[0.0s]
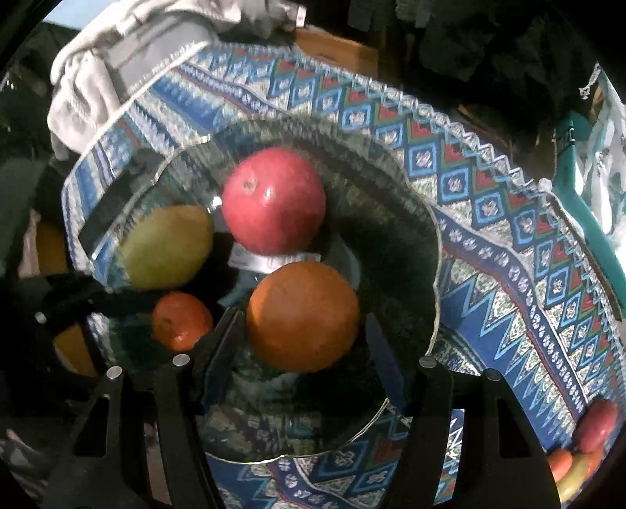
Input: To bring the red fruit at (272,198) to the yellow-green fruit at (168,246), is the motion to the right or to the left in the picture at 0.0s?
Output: Left.
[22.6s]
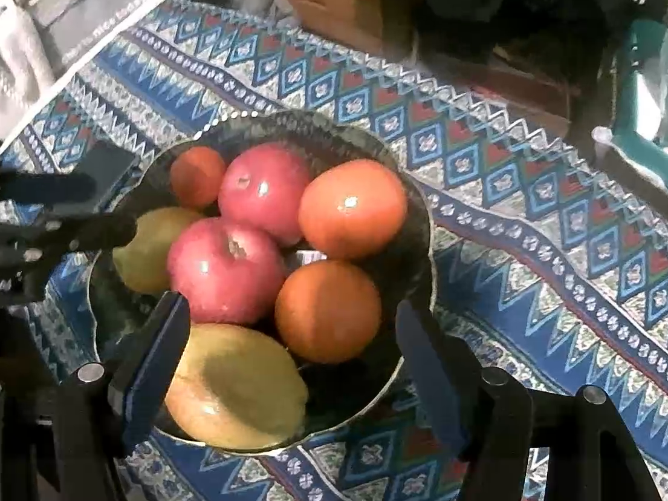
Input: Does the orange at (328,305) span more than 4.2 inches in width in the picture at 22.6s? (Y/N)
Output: N.
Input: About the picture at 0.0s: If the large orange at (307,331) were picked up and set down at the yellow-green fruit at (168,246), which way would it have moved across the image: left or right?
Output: Left.
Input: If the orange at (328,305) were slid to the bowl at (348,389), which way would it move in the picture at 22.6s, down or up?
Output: Down.
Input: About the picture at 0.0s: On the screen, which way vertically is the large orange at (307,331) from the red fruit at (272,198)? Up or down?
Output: Down.
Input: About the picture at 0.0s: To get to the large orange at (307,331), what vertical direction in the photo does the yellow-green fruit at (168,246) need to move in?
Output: Down.
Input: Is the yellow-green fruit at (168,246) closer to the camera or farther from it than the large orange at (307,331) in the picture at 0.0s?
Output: Farther.
